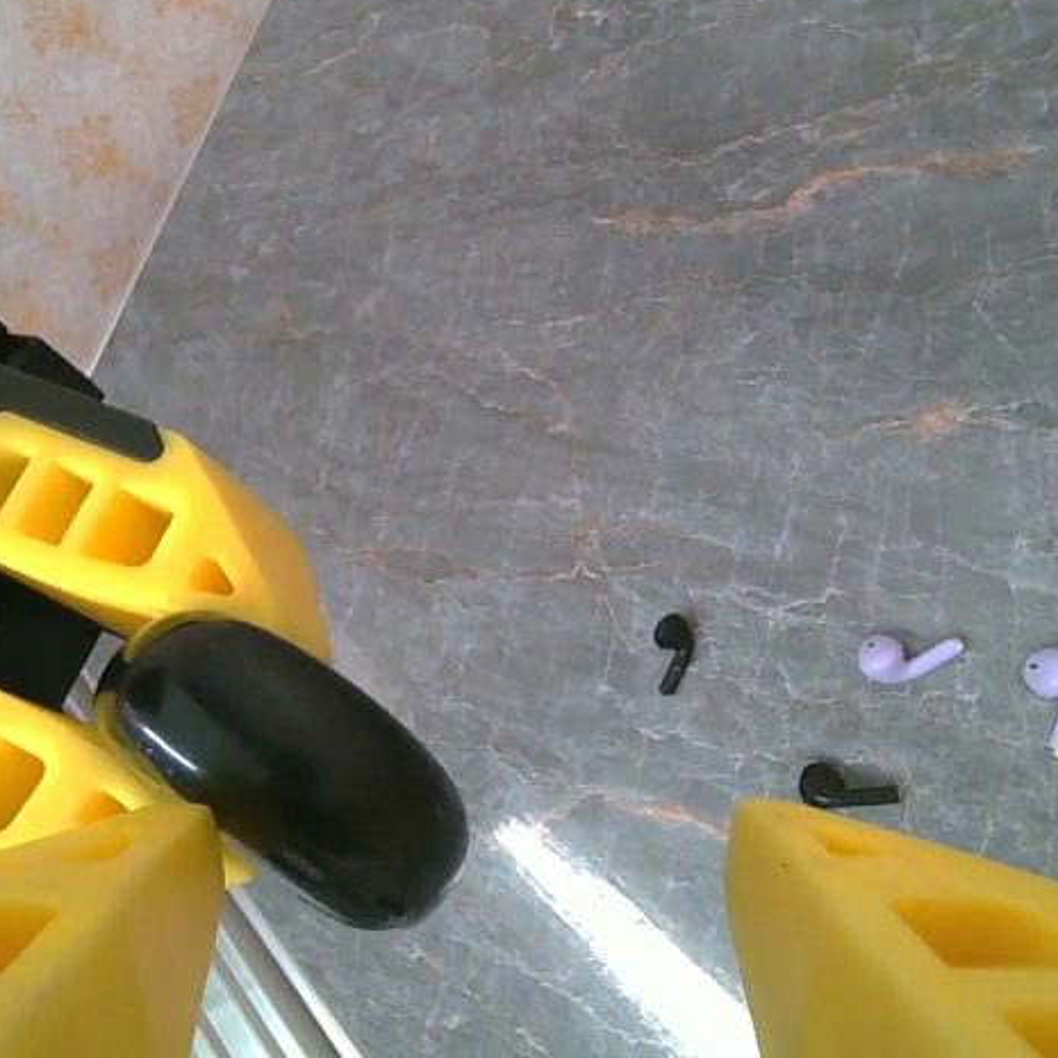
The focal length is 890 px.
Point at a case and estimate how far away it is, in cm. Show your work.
Location: (294, 763)
Opposite edges: (131, 641), (451, 882)
Apparent size = √((451 − 131)² + (882 − 641)²) = 401 px
Real size ≈ 4.7 cm
Distance = focal length × real size ÷ apparent size = 890 × 4.7 ÷ 401 = 10.4 cm
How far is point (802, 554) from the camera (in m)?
0.338
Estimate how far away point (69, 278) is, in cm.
71.1
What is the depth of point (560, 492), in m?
0.406
